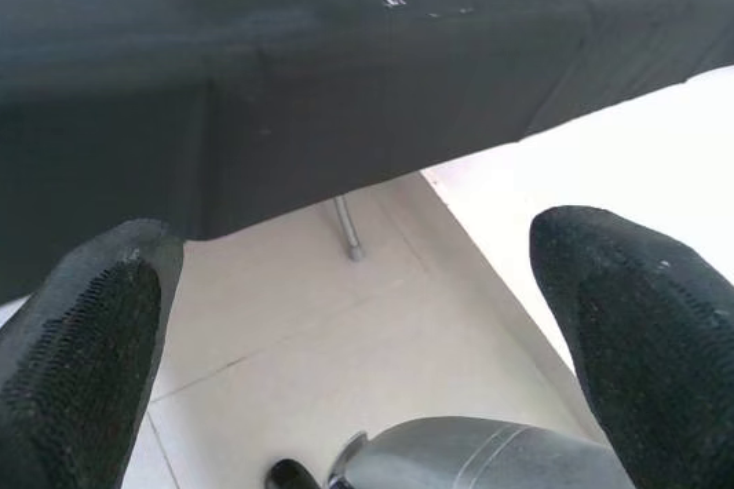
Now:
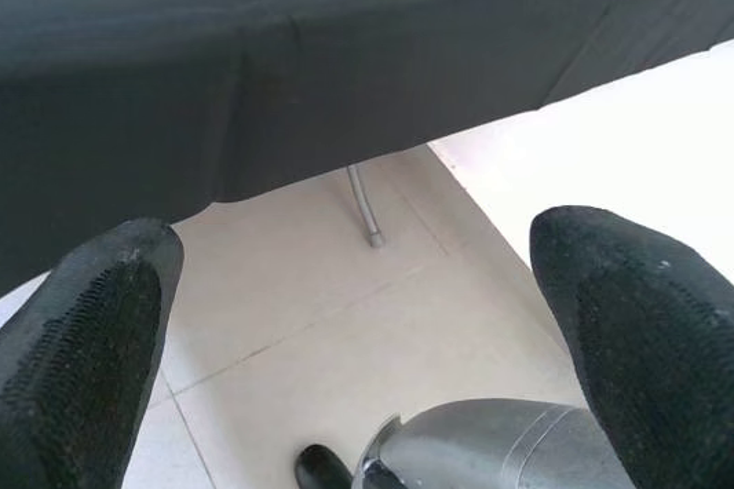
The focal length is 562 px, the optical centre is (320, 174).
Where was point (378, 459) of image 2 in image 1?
[342, 476]
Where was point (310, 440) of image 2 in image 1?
[281, 454]
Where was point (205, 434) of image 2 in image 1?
[176, 446]
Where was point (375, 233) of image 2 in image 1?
[355, 246]
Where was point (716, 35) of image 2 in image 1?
[693, 67]
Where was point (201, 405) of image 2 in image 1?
[173, 417]
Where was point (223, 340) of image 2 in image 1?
[198, 351]
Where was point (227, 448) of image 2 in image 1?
[198, 461]
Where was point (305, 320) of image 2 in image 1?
[281, 332]
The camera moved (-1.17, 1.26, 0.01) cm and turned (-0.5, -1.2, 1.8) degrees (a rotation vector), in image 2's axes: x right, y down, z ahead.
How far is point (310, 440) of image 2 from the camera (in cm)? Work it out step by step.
Match in image 1: (281, 454)
Lens distortion: small
Without the rotation = (281, 454) rotated by (0.5, 1.2, -1.8) degrees = (302, 449)
Parallax in y = 449 - 440 = 9 px, too small to triangulate
Estimated depth: about 83.1 cm
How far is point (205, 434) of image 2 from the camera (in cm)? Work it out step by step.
Match in image 1: (176, 446)
Lens distortion: small
Without the rotation = (176, 446) rotated by (0.5, 1.2, -1.8) degrees = (197, 443)
Parallax in y = 443 - 434 = 9 px, too small to triangulate
Estimated depth: about 79.4 cm
